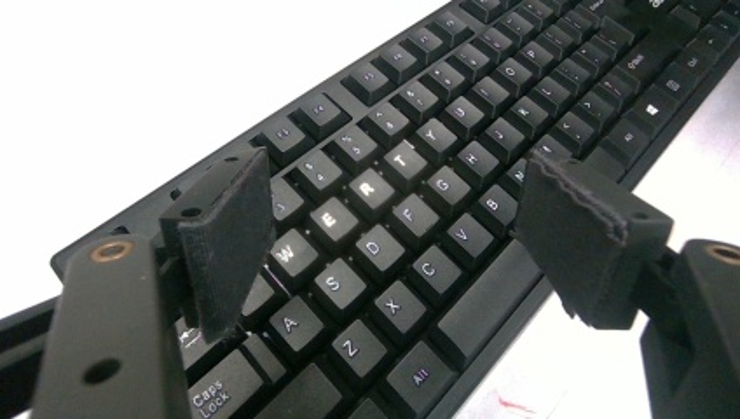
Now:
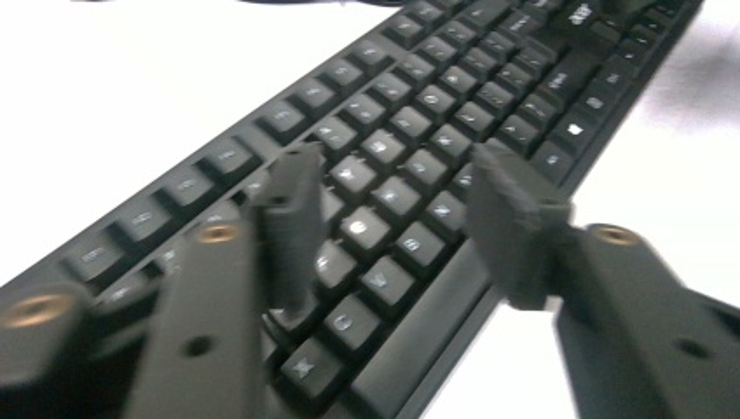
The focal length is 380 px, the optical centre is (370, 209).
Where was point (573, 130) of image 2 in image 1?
[650, 110]
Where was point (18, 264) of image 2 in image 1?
[125, 197]
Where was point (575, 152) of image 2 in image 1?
[651, 132]
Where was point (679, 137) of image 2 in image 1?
out of view
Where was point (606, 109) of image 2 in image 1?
[683, 93]
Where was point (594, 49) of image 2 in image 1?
[673, 34]
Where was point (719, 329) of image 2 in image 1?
on the gripper
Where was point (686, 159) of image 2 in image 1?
out of view
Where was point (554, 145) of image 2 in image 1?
[630, 124]
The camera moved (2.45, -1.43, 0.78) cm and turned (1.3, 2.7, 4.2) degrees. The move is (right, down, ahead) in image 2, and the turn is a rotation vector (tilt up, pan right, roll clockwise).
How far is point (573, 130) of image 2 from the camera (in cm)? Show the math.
Same point in image 1: (650, 110)
Lens distortion: small
With the camera's turn undone = (650, 110) rotated by (-1.3, -2.7, -4.2) degrees = (614, 103)
Disparity in x = 614 - 573 = 41 px
Pixels from centre = 614 - 370 = 244 px
Depth = (focal length * move right - pixels from centre * move ahead) / disparity = (380 * 2.45 - 244 * 0.78) / 41 = (931 - 190.32) / 41 = 740.68 / 41 = 18.1 cm
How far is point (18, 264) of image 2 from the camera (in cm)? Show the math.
Same point in image 1: (125, 197)
Lens distortion: small
With the camera's turn undone = (125, 197) rotated by (-1.3, -2.7, -4.2) degrees = (99, 225)
Disparity in x = 99 - 18 = 81 px
Pixels from centre = 99 - 370 = -271 px
Depth = (focal length * move right - pixels from centre * move ahead) / disparity = (380 * 2.45 - (-271) * 0.78) / 81 = (931 - (-211.38)) / 81 = 1142.38 / 81 = 14.1 cm
